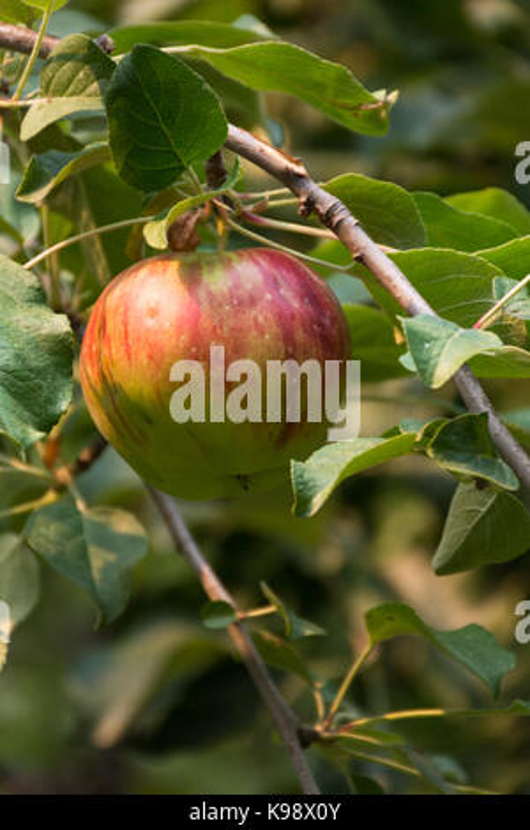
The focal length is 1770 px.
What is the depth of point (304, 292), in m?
0.492
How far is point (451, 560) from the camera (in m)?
0.475
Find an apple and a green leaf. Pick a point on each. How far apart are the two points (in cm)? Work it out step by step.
Apple: at (189, 332), depth ~ 47.5 cm
Green leaf: at (302, 82), depth ~ 53.2 cm
Difference in the image plane ~ 8.4 cm
Depth difference = 53.2 - 47.5 = 5.7 cm
Distance = sqrt(difference in the image plane**2 + depth difference**2) = sqrt(8.4**2 + 5.7**2) = 10.2 cm
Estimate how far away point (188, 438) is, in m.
0.488
